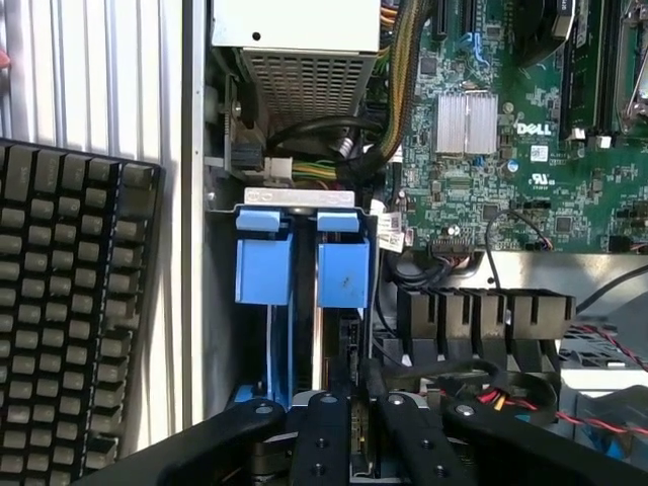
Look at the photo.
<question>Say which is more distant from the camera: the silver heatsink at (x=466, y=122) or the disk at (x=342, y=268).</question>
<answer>The silver heatsink is further.</answer>
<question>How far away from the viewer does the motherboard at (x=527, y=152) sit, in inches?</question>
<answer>Around 11.9 in.</answer>
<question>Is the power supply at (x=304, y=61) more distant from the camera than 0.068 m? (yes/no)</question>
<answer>Yes.</answer>
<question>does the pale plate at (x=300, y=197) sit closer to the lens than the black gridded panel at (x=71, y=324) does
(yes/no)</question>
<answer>Yes.</answer>
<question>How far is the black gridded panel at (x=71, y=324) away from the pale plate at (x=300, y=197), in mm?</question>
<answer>Estimated: 227 mm.</answer>
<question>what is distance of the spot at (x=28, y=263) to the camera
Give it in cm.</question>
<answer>Estimated at 28.5 cm.</answer>
